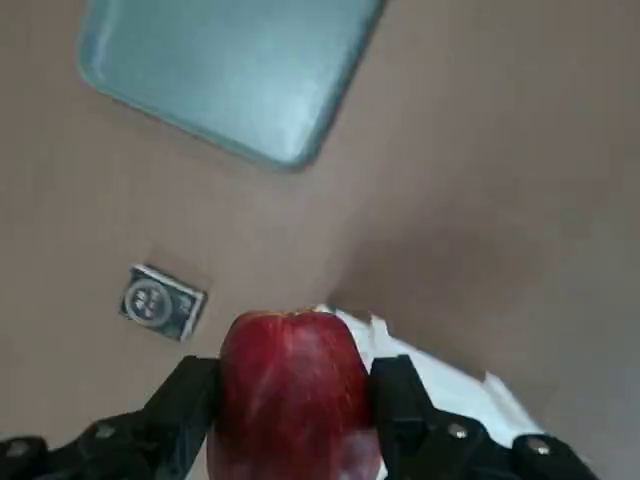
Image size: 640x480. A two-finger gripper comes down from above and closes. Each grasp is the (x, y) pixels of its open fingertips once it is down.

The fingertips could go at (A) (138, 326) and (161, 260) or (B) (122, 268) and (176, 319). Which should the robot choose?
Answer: A

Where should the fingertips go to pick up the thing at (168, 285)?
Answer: [[151, 332], [178, 269]]

